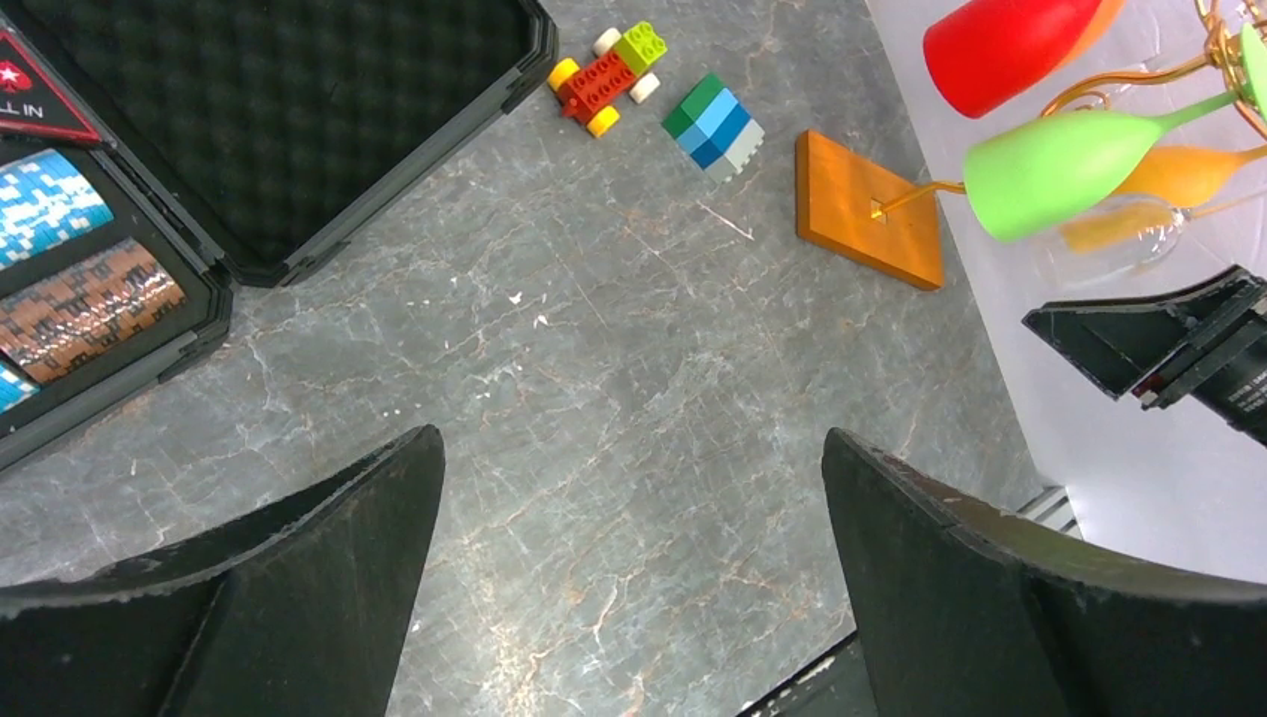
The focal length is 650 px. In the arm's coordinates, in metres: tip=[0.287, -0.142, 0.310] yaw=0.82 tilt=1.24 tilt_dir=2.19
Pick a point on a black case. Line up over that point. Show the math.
Black case: at (271, 112)
Spot straight below the gripper: (396, 518)
Gap right in the image: about -0.099 m
Gap up in the image: about 0.197 m
Image right, in the arm's axes = (cos(yaw), sin(yaw)) = (cos(0.82), sin(0.82)) = (0.682, 0.731)
Image up, in the arm's axes = (-sin(yaw), cos(yaw)) = (-0.731, 0.682)
Move = gap right * image right + gap up * image up = -0.099 * (0.682, 0.731) + 0.197 * (-0.731, 0.682) = (-0.212, 0.062) m
Target = tip + move = (0.287, -0.142) + (-0.212, 0.062) = (0.075, -0.080) m
Distance to move = sqrt((-0.212)^2 + 0.062^2) = 0.221 m
Lined up to begin with (within 0.02 m)? 0.221 >= 0.02, so no
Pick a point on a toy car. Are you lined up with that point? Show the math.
Toy car: at (587, 88)
Spot straight below the gripper: (396, 518)
Gap right in the image: about 0.105 m
Gap up in the image: about 0.337 m
Image right, in the arm's axes = (cos(yaw), sin(yaw)) = (cos(0.82), sin(0.82)) = (0.682, 0.731)
Image up, in the arm's axes = (-sin(yaw), cos(yaw)) = (-0.731, 0.682)
Move = gap right * image right + gap up * image up = 0.105 * (0.682, 0.731) + 0.337 * (-0.731, 0.682) = (-0.175, 0.307) m
Target = tip + move = (0.287, -0.142) + (-0.175, 0.307) = (0.112, 0.165) m
Distance to move = sqrt((-0.175)^2 + 0.307^2) = 0.353 m
Lined up (within 0.02 m)? 0.353 >= 0.02, so no
